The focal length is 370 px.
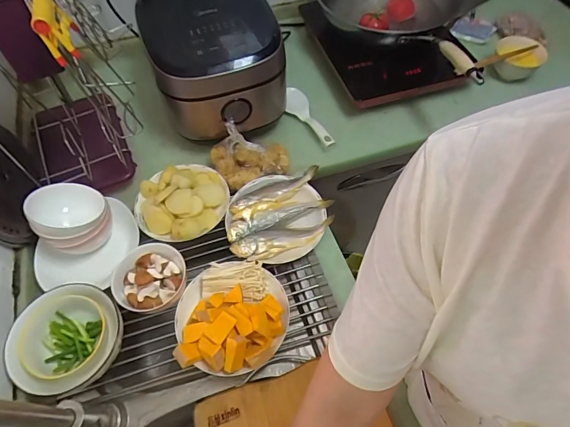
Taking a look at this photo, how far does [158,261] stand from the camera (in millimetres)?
626

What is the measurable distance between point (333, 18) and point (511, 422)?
88.0 cm

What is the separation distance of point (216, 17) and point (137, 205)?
392 mm

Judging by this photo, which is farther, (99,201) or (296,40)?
(296,40)

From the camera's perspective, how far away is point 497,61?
0.903 metres

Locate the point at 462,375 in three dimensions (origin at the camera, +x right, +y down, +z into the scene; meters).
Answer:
(0.132, 0.121, 0.277)

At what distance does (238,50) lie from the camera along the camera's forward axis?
0.662 metres

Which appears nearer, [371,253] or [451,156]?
[451,156]

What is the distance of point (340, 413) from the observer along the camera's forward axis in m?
0.335

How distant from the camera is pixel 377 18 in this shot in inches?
36.16

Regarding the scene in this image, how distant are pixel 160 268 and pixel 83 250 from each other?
13.8 cm

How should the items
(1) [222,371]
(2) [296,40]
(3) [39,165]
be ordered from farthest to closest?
(2) [296,40] > (3) [39,165] > (1) [222,371]

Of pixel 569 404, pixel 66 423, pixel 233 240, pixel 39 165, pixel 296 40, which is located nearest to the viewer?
pixel 569 404

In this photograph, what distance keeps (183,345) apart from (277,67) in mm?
509

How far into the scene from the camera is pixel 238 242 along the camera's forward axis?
63.7cm

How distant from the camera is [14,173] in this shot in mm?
662

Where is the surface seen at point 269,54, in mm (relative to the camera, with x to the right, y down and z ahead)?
(-28, -288, 672)

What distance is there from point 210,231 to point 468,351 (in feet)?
1.684

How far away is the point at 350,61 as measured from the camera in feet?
2.861

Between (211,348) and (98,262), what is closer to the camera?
(211,348)

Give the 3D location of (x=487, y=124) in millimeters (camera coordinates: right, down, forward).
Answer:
(124, -55, 228)

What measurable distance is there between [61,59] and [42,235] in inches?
10.99

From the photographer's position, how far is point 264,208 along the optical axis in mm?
685
